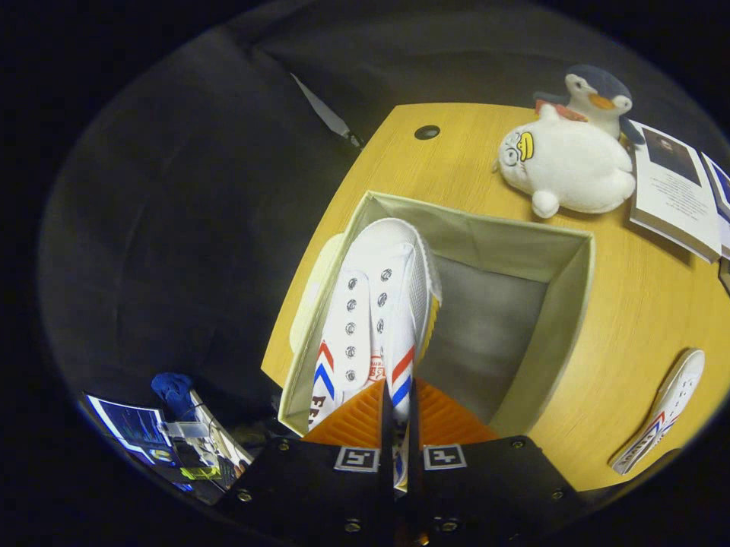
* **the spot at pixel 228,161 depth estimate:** 61.7 cm
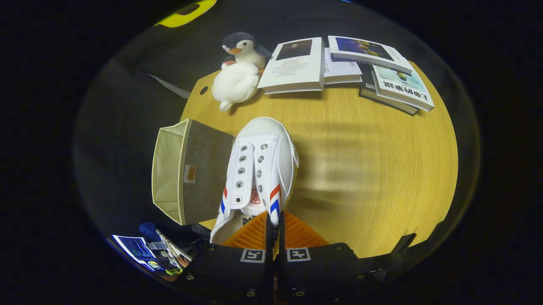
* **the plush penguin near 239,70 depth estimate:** 31.8 cm
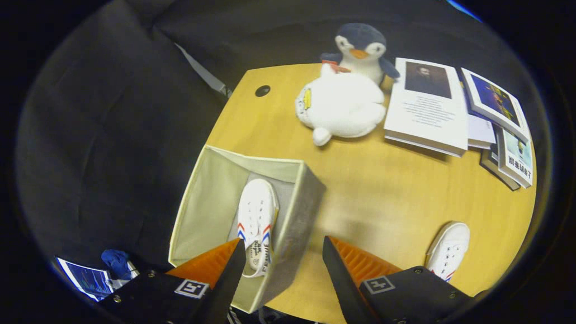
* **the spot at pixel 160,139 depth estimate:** 74.7 cm
